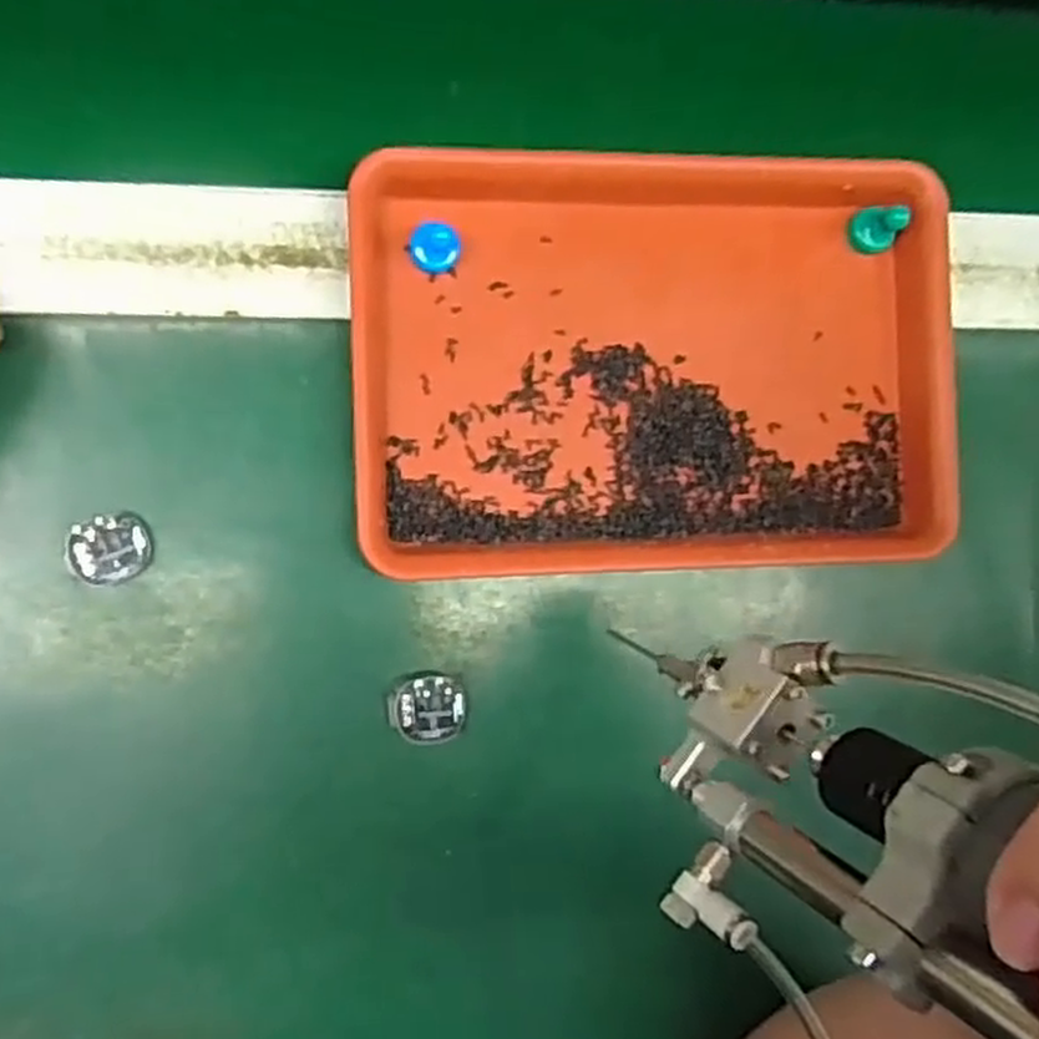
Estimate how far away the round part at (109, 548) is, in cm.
34.5
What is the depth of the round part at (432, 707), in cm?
36.4
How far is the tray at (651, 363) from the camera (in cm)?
37.0
